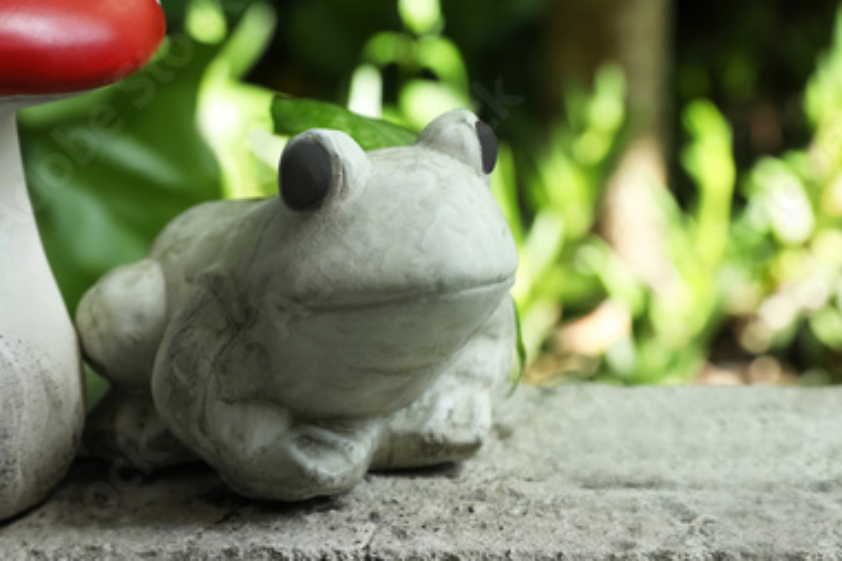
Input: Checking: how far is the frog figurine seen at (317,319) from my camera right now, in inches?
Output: Looks like 24.5in.
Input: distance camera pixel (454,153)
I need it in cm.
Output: Looks like 66.0cm.
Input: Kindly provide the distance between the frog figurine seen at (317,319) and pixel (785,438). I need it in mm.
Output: About 231mm apart.
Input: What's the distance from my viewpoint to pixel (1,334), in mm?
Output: That's 657mm.
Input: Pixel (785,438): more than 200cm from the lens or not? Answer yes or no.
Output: no
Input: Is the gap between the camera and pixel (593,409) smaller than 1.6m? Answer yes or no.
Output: yes
